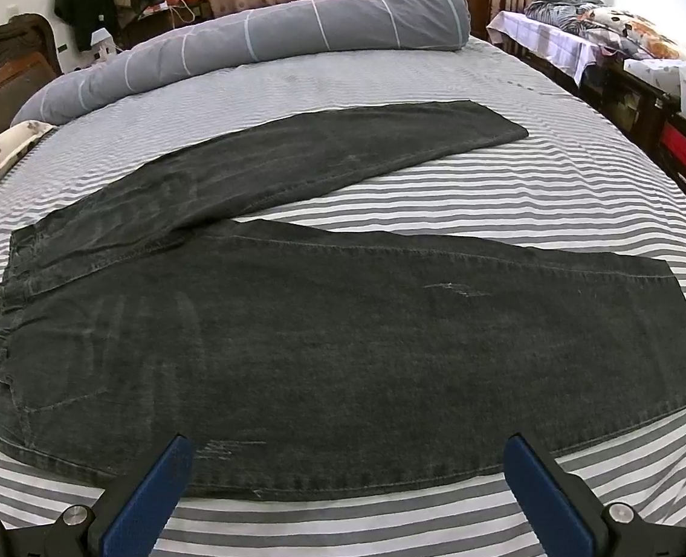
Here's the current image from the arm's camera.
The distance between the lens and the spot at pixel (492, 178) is three hundred ninety-six millimetres.
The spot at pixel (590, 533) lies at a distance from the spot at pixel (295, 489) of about one hundred seventy-three millimetres.
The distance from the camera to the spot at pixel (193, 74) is eight hundred fifty-seven millimetres.
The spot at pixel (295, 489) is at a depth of one hundred eighty-seven millimetres.
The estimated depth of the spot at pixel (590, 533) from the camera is fifty-one millimetres.
